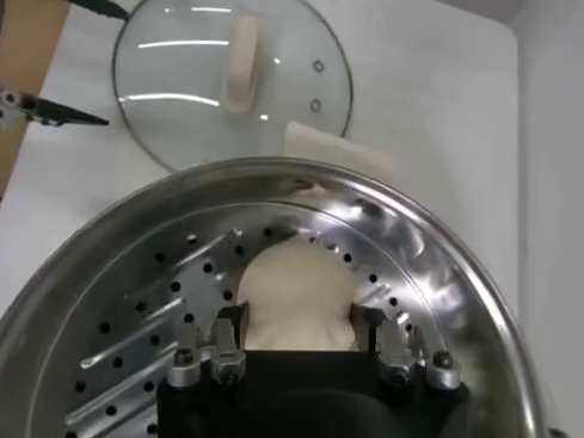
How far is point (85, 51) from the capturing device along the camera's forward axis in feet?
1.412

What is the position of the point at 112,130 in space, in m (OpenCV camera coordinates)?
(-0.195, -0.096, 0.418)

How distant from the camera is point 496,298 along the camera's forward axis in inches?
9.99

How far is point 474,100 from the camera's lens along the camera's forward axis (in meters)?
0.533

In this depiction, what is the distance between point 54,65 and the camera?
0.419 metres

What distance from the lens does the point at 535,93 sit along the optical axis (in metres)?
0.543

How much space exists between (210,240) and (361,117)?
289 millimetres

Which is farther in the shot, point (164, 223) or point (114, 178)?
point (114, 178)

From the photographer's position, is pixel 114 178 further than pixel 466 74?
No

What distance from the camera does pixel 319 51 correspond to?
1.601 ft

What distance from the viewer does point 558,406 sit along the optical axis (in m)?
0.421

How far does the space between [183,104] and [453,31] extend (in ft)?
1.278

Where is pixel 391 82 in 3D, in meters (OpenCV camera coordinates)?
(0.127, -0.175, 0.506)

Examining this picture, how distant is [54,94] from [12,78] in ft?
2.941

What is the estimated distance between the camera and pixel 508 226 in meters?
0.502

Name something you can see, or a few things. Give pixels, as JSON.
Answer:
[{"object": "bun", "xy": [293, 294]}, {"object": "perforated tray", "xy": [152, 334]}]

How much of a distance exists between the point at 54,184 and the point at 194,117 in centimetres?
16.1

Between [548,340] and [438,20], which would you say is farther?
[438,20]
